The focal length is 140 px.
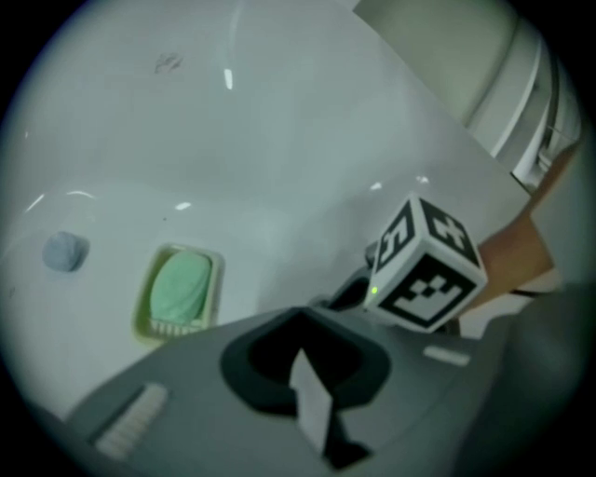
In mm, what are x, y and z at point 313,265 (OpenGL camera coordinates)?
(27, -51, -267)

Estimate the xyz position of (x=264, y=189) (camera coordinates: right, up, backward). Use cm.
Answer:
(-5.9, 8.4, -23.0)

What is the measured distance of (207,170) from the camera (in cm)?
17.9

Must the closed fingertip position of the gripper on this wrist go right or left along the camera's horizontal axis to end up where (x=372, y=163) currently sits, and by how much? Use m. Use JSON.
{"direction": "right", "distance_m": 0.128}

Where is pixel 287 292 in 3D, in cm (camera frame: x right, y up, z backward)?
(-1.8, -8.2, -20.7)

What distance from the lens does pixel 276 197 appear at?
9.71 inches

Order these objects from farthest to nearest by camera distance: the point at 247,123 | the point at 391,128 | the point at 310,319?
the point at 391,128, the point at 247,123, the point at 310,319

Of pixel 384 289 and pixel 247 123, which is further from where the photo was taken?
pixel 247 123

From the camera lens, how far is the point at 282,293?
0.659 feet

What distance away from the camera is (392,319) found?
0.097 m

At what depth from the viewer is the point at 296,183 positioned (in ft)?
0.777

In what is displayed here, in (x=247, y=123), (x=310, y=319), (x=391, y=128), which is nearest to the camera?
(x=310, y=319)

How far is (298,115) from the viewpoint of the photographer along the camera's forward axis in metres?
0.165

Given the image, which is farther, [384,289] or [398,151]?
[398,151]

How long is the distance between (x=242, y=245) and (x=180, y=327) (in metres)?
0.140

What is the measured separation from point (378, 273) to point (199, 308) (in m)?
0.181

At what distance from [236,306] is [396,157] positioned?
357 millimetres

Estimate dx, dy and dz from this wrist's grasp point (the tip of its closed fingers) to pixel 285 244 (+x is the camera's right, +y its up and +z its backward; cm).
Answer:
(-3.4, 4.2, -15.1)

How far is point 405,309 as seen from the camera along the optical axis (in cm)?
9.0

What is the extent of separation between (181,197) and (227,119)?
137mm

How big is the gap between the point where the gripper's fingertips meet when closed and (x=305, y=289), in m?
0.122

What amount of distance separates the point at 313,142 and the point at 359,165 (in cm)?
9.6

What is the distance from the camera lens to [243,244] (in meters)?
0.215

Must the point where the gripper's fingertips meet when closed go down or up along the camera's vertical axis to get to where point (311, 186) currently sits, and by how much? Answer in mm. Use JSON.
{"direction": "up", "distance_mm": 148}

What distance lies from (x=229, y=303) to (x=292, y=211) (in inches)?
7.54

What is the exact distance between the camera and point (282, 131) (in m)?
0.176
